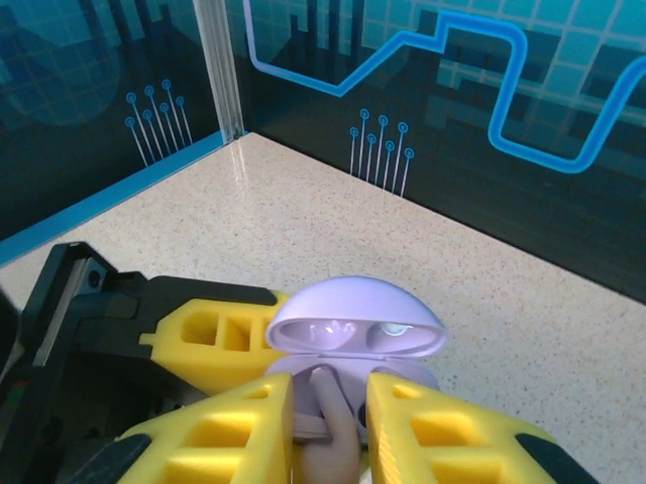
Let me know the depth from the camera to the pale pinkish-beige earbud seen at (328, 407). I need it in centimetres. Maybe 9.7 centimetres.
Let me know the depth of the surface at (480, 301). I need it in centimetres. Maybe 53.3 centimetres.
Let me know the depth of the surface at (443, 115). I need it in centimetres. Maybe 57.0 centimetres.
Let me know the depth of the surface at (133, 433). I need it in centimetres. Maybe 6.5 centimetres.
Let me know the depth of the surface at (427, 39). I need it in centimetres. Maybe 52.8 centimetres.
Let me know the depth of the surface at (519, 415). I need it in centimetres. Maybe 42.4 centimetres.
